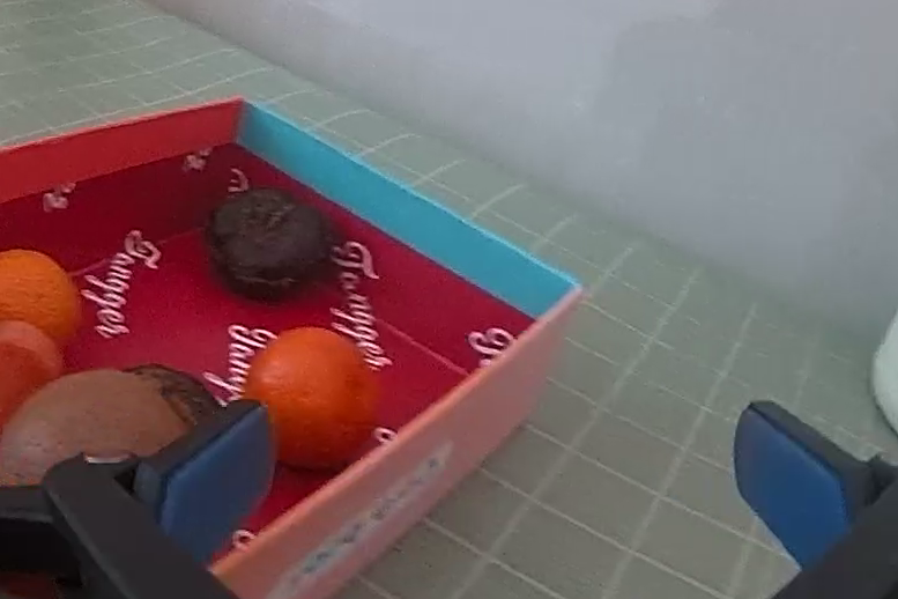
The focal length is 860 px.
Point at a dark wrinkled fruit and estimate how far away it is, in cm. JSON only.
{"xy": [267, 243], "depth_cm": 31.1}
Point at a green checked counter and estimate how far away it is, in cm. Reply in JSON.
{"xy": [643, 500], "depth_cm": 28.3}
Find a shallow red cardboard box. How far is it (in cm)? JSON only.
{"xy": [410, 466], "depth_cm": 20.5}
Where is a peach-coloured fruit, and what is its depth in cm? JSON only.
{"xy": [13, 367], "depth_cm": 20.7}
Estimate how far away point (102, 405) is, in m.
0.173
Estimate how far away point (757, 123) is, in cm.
46.6
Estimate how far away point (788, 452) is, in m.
0.116
